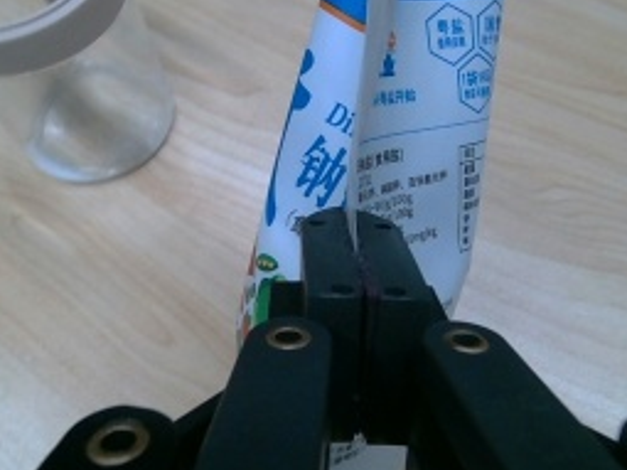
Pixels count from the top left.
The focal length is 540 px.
So how far away from us is point (89, 33) in this picture? No need to be exact.
0.19 metres
Which sits in front relative to the camera, point (244, 82) or point (47, 291)?
point (47, 291)
Next, the distance between point (507, 30) and point (47, 291). No need to be exact.
0.27 metres
How far away from the viewer does point (507, 30) sit? No need to be exact.
0.29 metres
Point (264, 365) and point (11, 166): which one is nearer to the camera?
point (264, 365)
